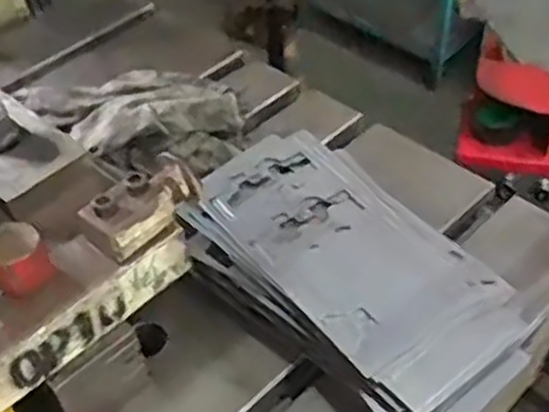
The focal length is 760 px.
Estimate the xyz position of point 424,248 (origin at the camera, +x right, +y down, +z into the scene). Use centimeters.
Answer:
(13.2, 3.8, 66.2)

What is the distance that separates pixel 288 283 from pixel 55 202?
0.697ft

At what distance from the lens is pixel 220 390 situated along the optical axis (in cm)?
66.6

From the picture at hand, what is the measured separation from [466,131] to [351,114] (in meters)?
0.359

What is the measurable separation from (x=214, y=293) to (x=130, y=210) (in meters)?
0.152

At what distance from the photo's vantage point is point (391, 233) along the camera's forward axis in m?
0.672

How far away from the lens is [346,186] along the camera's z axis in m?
0.718

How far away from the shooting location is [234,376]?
66.2 cm

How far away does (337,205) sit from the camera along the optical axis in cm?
69.8

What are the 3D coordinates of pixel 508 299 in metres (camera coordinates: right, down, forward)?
(0.196, 0.079, 0.628)

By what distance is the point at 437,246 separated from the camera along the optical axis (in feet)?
2.188

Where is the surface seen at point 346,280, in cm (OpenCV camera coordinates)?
(6.1, 6.3, 63.3)

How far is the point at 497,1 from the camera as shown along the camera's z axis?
264.8 cm

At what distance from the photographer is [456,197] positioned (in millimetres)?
786

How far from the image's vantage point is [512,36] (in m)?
2.656

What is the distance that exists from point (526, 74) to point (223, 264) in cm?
72.7
